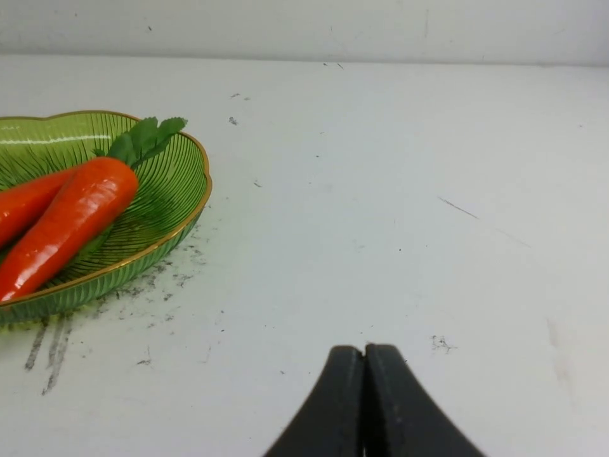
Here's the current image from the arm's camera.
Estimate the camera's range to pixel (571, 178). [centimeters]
47.8

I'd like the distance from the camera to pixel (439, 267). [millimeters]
378

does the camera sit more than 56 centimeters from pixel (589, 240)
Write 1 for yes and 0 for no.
0

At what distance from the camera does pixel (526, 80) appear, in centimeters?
67.6

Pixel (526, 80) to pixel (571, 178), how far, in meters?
0.242

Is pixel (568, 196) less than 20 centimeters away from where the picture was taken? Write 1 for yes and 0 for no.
0

